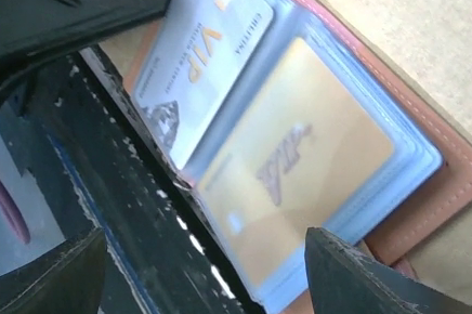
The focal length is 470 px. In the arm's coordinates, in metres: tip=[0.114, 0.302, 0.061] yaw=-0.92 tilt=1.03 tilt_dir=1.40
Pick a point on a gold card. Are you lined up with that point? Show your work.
Gold card: at (306, 147)
Where the gripper would land if it went straight down: (287, 219)
Error right in the image ~ 0.008 m
Error up in the image ~ 0.027 m
Image right, in the arm's axes = (cos(yaw), sin(yaw)) = (cos(-0.92), sin(-0.92)) = (0.606, -0.796)
Image up, in the arm's axes = (-sin(yaw), cos(yaw)) = (0.796, 0.606)
Move = error right * image right + error up * image up = 0.008 * (0.606, -0.796) + 0.027 * (0.796, 0.606) = (0.026, 0.010) m
Target = tip + move = (0.114, 0.302) + (0.026, 0.010) = (0.140, 0.312) m
Distance to move = sqrt(0.026**2 + 0.010**2) = 0.028 m
Lined up (within 0.02 m)? 0.028 >= 0.02, so no
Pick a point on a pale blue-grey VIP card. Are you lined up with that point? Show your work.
Pale blue-grey VIP card: at (221, 14)
Where the gripper would land if it went straight down: (287, 219)
Error right in the image ~ -0.033 m
Error up in the image ~ 0.078 m
Image right, in the arm's axes = (cos(yaw), sin(yaw)) = (cos(-0.92), sin(-0.92)) = (0.606, -0.796)
Image up, in the arm's axes = (-sin(yaw), cos(yaw)) = (0.796, 0.606)
Move = error right * image right + error up * image up = -0.033 * (0.606, -0.796) + 0.078 * (0.796, 0.606) = (0.042, 0.074) m
Target = tip + move = (0.114, 0.302) + (0.042, 0.074) = (0.156, 0.376) m
Distance to move = sqrt(0.042**2 + 0.074**2) = 0.085 m
Lined up (within 0.02 m)? 0.085 >= 0.02, so no
